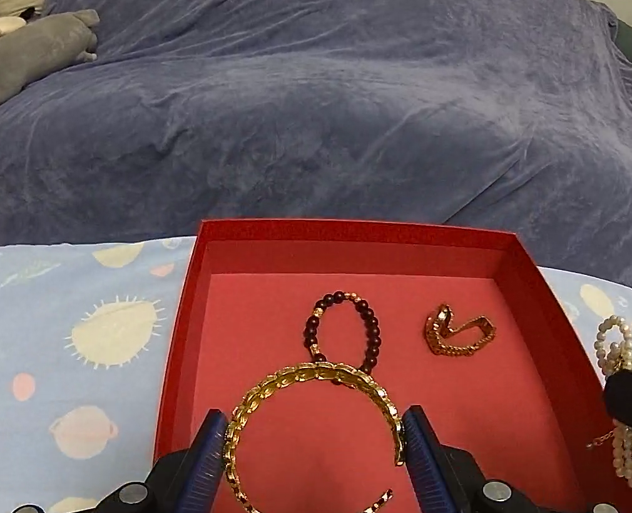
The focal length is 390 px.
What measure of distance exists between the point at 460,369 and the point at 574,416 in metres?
0.086

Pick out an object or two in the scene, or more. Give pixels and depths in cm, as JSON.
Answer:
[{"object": "red tray", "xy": [553, 302], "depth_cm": 22.9}]

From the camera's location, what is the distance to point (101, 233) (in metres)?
0.747

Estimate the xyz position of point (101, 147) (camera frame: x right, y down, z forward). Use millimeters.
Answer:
(-414, -229, 659)

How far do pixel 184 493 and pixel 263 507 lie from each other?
11.5cm

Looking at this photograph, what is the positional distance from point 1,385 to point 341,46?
3.245 ft

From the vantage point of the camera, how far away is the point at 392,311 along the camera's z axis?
0.894 ft

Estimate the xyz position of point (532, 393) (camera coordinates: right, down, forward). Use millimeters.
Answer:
(150, 88, 224)

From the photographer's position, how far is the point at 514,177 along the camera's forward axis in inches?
27.88

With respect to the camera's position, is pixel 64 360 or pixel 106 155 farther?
pixel 106 155

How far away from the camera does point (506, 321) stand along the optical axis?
0.897 ft

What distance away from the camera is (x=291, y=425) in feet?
0.654

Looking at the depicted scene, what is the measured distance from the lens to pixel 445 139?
68.1 centimetres

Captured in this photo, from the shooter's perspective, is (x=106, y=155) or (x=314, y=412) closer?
(x=314, y=412)

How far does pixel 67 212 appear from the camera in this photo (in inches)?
28.01

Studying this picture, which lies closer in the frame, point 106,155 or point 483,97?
point 106,155

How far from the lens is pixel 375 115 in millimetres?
673

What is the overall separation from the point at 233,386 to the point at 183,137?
1.893 feet
